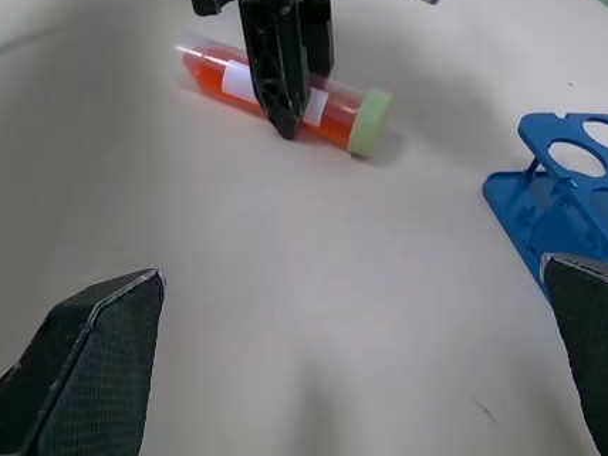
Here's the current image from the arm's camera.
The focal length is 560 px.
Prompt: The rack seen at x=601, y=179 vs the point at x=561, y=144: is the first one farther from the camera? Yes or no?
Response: No

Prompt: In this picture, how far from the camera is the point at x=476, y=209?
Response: 28.4 centimetres

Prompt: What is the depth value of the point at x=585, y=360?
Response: 8.6 centimetres

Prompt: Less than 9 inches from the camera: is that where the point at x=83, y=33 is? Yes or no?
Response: No

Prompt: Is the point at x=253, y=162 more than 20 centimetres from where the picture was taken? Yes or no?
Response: Yes

